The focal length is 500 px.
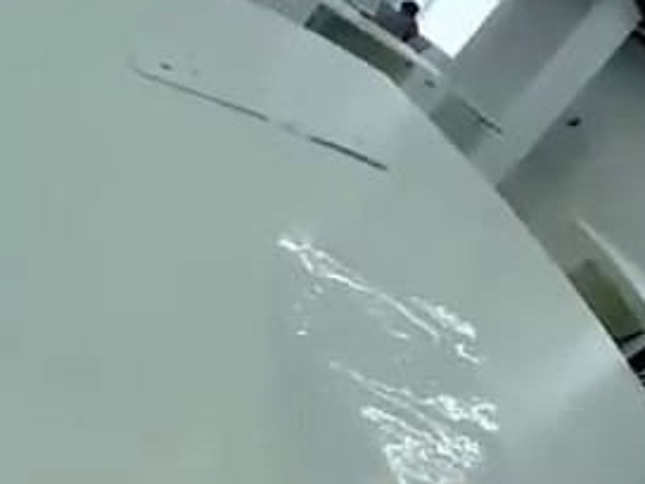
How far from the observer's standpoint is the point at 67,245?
206mm

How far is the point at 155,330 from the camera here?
0.664ft

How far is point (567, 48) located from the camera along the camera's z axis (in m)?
3.325

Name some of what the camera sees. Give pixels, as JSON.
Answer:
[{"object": "clear plastic zip bag", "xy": [399, 385]}]

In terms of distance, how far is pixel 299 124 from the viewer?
52.2 cm

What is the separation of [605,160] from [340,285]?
4408 millimetres

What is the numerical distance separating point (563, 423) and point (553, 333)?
0.192 m

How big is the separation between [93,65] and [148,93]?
0.052 meters

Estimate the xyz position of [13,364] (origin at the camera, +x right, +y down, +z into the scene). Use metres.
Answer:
(-0.107, 0.040, 0.147)

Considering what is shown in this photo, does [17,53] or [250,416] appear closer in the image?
[250,416]

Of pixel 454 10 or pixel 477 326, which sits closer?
pixel 477 326

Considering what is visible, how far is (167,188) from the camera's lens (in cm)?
29.1

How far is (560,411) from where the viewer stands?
0.405 meters

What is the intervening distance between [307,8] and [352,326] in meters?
2.179

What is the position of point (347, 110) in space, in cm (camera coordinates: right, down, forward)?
(3.5, -18.4, 69.0)

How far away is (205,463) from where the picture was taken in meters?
0.168

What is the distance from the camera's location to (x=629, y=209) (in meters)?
3.699

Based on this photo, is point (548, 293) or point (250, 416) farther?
point (548, 293)
